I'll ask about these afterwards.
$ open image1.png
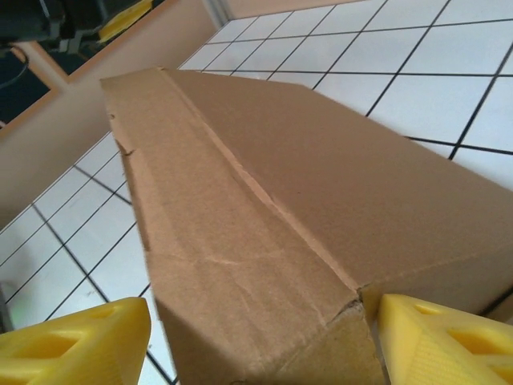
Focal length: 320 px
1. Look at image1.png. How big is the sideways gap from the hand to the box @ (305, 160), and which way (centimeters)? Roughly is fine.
2 to the right
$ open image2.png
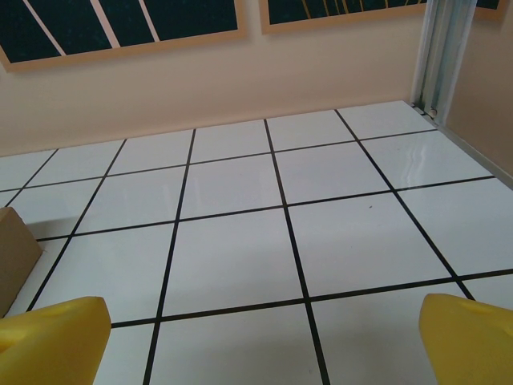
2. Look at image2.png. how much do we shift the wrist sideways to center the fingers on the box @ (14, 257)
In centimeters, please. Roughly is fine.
19 to the left
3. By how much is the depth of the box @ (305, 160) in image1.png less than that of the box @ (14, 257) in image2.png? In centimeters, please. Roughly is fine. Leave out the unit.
10
